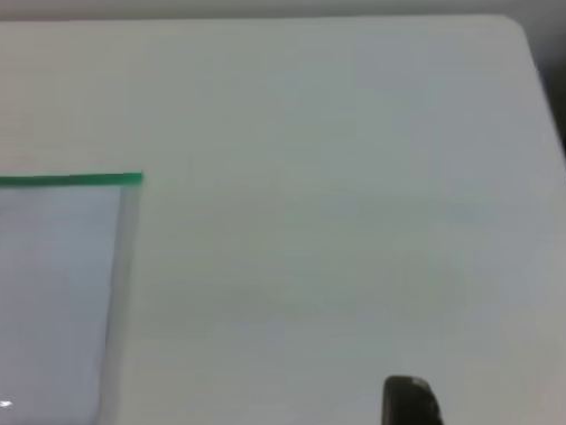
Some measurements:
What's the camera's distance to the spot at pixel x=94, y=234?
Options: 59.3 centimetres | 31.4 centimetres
59.3 centimetres
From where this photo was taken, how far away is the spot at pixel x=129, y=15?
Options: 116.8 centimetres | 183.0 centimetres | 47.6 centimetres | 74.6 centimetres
74.6 centimetres
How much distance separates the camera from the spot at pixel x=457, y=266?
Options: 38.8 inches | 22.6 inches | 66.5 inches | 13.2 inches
22.6 inches
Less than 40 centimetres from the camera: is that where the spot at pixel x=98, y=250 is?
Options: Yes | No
No
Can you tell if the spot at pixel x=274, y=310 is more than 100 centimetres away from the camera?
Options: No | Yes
No
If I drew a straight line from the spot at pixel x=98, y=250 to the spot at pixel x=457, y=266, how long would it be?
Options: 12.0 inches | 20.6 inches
12.0 inches
